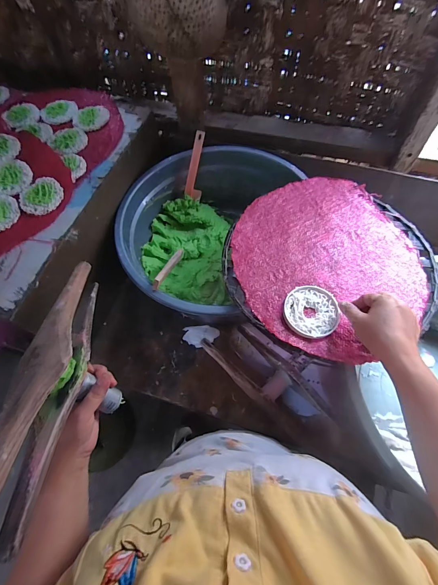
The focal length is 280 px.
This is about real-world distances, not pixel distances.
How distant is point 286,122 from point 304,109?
0.06 m

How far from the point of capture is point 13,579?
29.2 cm

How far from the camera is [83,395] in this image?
341mm

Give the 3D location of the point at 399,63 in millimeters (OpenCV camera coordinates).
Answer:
(368, -468, 576)

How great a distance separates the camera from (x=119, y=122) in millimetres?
597

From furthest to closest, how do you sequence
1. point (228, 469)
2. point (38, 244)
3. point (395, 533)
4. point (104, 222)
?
point (104, 222)
point (38, 244)
point (228, 469)
point (395, 533)

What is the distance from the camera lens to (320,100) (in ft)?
2.26

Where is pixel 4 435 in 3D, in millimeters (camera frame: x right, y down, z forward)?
(-192, 128, 251)

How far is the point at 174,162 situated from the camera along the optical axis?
64.4cm

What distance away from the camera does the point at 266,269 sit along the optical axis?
19.36 inches

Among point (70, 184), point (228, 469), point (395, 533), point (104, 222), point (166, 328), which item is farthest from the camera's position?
point (166, 328)

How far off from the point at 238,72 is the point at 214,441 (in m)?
0.81

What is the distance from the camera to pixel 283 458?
1.000 ft

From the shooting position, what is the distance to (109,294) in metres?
0.65

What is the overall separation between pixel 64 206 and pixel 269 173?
438 millimetres

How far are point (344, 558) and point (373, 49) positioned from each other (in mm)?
813

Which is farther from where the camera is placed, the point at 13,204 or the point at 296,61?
the point at 296,61

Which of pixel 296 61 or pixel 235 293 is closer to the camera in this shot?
pixel 235 293

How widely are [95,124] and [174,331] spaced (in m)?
0.47

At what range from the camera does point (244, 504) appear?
0.25 meters

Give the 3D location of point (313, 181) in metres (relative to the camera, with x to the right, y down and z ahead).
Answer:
(0.192, -0.226, 0.576)

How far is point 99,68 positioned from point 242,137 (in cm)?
45.1
